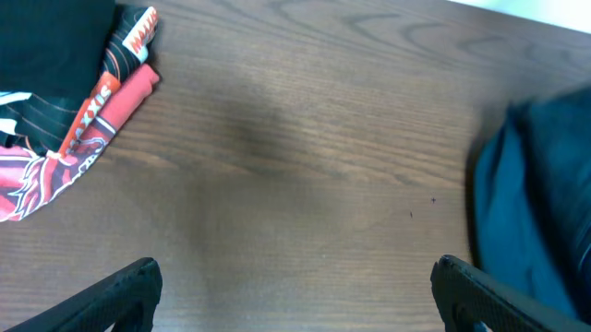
[request] The gripper tips — how far from the navy cloth at column 515, row 212? No need to be exact. Say it as you would aloud.
[reply] thirty-seven centimetres
